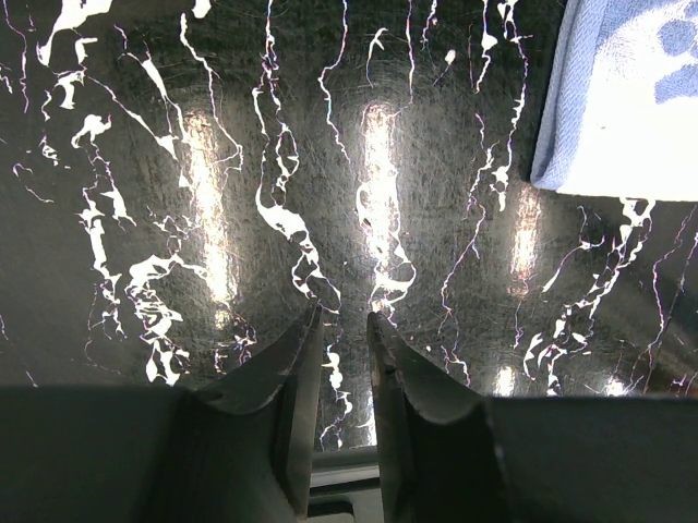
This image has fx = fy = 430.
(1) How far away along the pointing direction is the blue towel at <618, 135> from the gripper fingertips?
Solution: approx. 0.124 m
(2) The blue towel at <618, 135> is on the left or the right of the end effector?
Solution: right
